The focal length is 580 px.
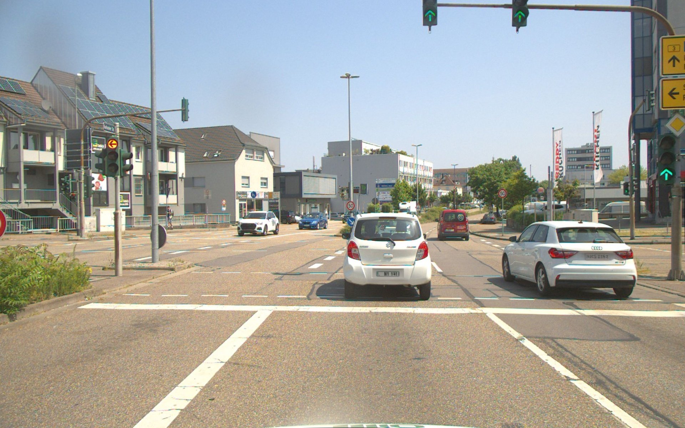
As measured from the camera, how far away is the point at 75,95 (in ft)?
160

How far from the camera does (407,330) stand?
25.2ft

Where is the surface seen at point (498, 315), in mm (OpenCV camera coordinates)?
(2305, 1529, 8809)

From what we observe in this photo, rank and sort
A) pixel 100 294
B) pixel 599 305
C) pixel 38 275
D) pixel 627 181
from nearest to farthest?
pixel 38 275 → pixel 599 305 → pixel 100 294 → pixel 627 181

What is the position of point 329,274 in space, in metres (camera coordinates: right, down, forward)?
(-0.49, 1.55, 14.71)

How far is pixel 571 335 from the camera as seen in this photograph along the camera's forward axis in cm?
747

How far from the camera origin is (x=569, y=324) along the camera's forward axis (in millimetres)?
8118

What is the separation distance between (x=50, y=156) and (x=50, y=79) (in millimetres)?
7470

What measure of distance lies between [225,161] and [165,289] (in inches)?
2421

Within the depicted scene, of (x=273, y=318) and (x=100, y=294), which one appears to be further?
(x=100, y=294)

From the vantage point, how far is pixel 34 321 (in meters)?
8.30

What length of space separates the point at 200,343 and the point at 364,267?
12.4 feet

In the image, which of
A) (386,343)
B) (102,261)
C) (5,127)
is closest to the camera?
(386,343)

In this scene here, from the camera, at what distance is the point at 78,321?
326 inches

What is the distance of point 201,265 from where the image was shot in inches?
673

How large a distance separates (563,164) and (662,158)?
792 centimetres

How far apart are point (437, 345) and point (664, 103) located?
10156mm

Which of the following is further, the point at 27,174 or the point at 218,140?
the point at 218,140

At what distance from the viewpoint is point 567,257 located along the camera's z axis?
1036 centimetres

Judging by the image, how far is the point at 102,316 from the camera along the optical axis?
341 inches

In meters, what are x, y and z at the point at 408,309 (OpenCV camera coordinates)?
(0.99, 1.53, 9.36)

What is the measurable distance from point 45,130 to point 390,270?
139 feet

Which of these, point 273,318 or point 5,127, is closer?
point 273,318
